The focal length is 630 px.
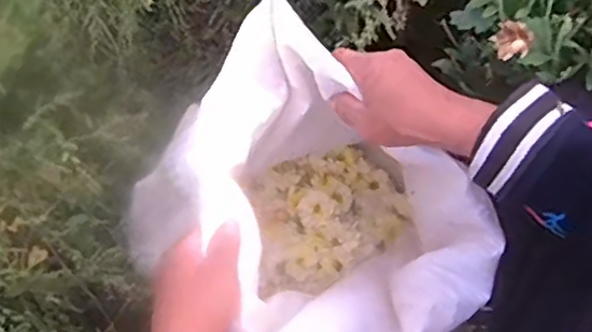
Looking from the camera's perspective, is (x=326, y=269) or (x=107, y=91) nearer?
(x=326, y=269)

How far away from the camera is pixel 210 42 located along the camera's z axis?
2.718 feet

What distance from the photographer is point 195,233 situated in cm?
44.7

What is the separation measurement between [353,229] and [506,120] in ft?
0.93

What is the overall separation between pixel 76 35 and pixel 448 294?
53.8cm

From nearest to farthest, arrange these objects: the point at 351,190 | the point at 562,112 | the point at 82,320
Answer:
the point at 562,112
the point at 82,320
the point at 351,190

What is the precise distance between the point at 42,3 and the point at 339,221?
0.43 m

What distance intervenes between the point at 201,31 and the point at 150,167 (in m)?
0.19

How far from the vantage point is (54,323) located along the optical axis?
588 millimetres

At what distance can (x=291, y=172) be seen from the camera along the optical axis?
690 mm

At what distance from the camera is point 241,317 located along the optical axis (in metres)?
0.42

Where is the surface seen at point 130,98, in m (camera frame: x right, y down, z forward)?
(-0.217, -0.088, 0.829)

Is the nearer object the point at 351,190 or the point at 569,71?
the point at 569,71

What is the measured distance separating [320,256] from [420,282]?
4.89 inches

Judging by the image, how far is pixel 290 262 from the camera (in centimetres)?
64.6

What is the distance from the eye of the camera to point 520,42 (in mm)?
455

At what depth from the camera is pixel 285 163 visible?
2.270 feet

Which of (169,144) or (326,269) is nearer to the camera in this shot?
(326,269)

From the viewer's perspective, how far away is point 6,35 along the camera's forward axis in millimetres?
734

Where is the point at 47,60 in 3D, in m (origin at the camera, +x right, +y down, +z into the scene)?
(-0.301, -0.128, 0.767)

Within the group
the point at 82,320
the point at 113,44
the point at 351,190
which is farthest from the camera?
the point at 113,44

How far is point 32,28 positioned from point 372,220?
45.9 centimetres

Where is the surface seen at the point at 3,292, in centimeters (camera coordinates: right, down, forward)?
(-27.4, 11.9, 58.0)
